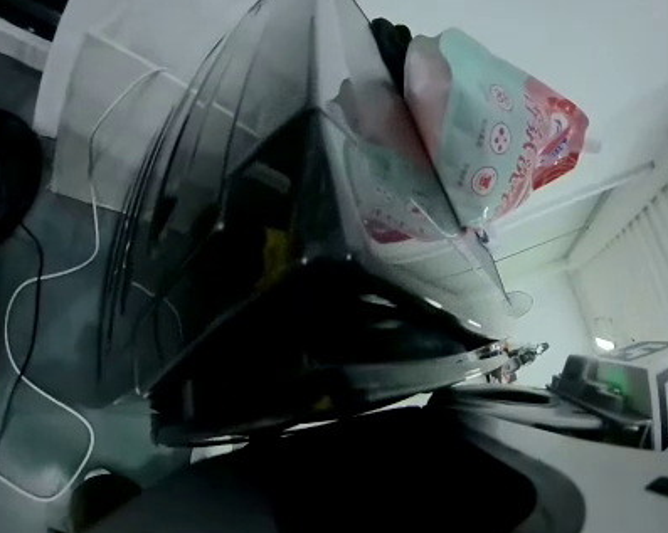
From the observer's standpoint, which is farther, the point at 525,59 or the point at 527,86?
the point at 525,59

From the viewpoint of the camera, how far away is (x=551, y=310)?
13.122 ft

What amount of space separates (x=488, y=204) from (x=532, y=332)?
5769 mm

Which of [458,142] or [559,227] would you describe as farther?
[559,227]

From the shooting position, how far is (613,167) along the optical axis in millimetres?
1044

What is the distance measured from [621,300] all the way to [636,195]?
6.964ft

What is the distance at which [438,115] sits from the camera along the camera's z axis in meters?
0.15

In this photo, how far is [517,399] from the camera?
0.466 ft

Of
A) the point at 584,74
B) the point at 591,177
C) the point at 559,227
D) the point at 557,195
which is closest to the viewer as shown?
the point at 584,74

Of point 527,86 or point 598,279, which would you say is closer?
point 527,86

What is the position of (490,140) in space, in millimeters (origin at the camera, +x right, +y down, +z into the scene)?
(102, -91, 143)

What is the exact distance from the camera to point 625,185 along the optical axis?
137.5cm

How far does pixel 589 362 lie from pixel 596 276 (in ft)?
17.44

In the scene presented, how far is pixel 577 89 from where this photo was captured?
0.60 metres

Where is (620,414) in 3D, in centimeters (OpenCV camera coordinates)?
(16.8, 9.4, 7.5)

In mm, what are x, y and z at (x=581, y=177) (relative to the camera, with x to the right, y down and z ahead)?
(1665, -691, 1179)

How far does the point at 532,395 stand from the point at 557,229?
3573mm

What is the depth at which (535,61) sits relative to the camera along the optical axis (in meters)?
0.55

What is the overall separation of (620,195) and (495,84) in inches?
125.84

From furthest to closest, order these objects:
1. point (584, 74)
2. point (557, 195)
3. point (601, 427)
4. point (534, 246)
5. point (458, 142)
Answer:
point (534, 246) → point (557, 195) → point (584, 74) → point (458, 142) → point (601, 427)

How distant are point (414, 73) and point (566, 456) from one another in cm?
24.3

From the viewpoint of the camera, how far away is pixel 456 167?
162mm

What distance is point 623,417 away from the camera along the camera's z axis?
7.0 cm
